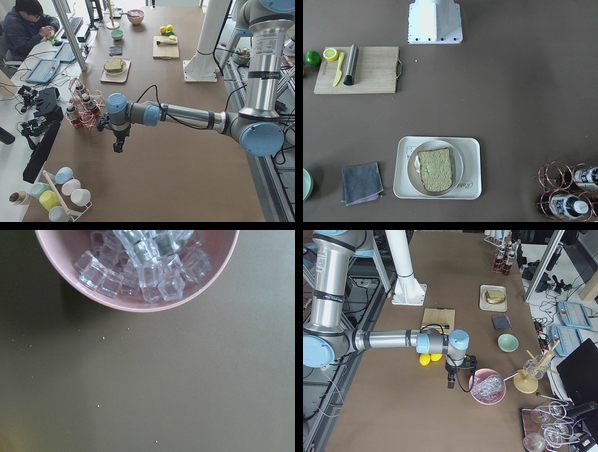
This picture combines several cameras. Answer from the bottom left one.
The distance from the camera to pixel (x=204, y=295) is 319 mm.
Comparing how far pixel (x=168, y=333) and the pink ice bowl near (x=139, y=271) are from the camera, the farther is pixel (x=168, y=333).
From the viewpoint, pixel (x=94, y=396) is farther than pixel (x=104, y=289) by approximately 83 mm.
